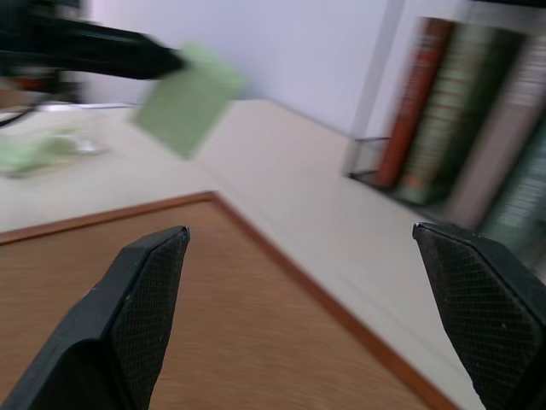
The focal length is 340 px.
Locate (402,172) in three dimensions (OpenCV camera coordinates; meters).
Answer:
(0.211, -0.052, 0.534)

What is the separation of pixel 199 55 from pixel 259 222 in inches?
8.52

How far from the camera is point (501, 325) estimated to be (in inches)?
2.53

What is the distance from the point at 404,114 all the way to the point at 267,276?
0.35 m

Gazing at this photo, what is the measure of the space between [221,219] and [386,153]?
11.89 inches

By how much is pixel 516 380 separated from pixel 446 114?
0.48 meters

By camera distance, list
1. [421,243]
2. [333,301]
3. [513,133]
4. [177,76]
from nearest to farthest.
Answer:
[421,243] → [177,76] → [333,301] → [513,133]

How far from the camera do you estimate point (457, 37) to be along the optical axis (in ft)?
1.47

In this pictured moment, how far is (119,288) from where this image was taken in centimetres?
6.4

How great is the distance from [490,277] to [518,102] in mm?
439

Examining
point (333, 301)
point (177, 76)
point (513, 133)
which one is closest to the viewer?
point (177, 76)

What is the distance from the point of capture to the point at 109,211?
1.200ft

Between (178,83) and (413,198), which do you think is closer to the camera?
(178,83)

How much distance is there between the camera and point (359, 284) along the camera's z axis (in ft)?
1.12

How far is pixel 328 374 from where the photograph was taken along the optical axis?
23.5cm

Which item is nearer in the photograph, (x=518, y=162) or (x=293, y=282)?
(x=293, y=282)

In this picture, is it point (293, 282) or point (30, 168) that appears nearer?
point (293, 282)

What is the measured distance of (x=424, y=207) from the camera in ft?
1.68

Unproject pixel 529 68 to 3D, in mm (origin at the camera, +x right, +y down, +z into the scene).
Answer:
(299, -158, 384)

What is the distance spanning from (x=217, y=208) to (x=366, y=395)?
0.832ft

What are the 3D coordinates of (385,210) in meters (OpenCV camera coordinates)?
(0.167, 0.008, 0.488)

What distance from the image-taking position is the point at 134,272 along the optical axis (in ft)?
0.23

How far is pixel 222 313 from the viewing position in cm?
26.7
